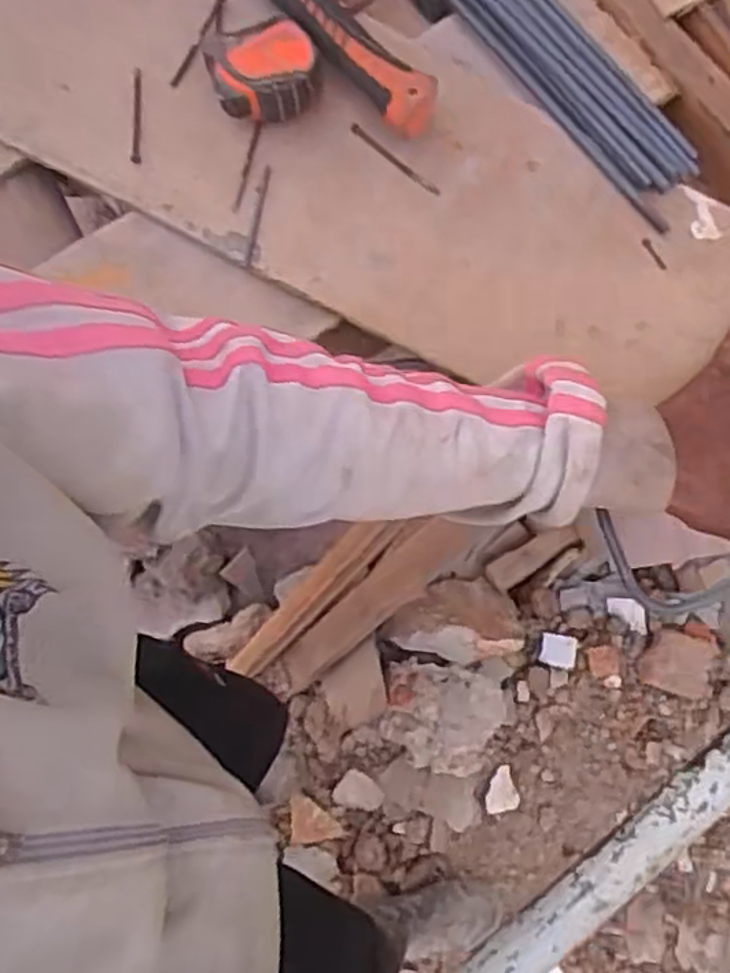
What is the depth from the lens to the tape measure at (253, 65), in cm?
54.6
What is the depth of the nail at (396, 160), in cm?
57.0
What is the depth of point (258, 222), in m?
0.56
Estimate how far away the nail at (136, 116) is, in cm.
56.9
